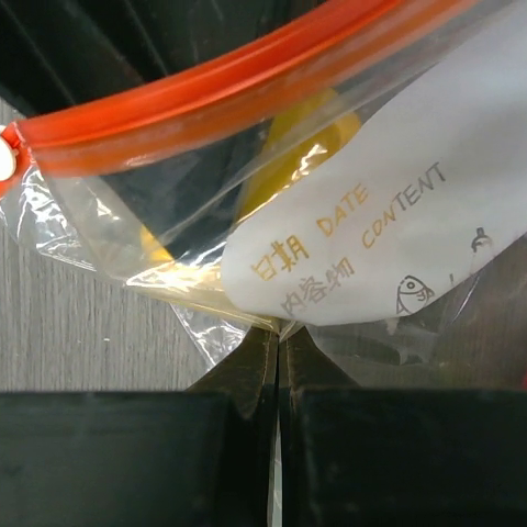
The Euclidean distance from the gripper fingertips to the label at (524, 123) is 9.4 centimetres.
